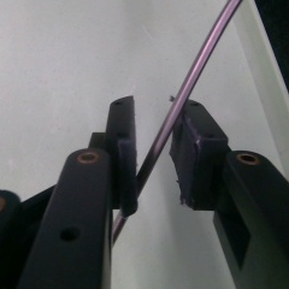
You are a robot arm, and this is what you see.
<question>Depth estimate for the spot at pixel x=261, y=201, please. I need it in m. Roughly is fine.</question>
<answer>0.06 m, roughly.</answer>
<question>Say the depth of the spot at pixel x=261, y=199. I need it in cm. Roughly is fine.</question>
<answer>It's about 6 cm away.</answer>
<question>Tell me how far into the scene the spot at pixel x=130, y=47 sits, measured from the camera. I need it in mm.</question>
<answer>I'd estimate 163 mm.</answer>
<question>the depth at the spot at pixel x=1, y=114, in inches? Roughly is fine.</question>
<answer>6 in, roughly.</answer>
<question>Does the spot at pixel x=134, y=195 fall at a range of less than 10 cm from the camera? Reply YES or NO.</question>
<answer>YES.</answer>
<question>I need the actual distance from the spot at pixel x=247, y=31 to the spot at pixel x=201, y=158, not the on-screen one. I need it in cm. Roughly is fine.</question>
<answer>Estimated: 12 cm.</answer>
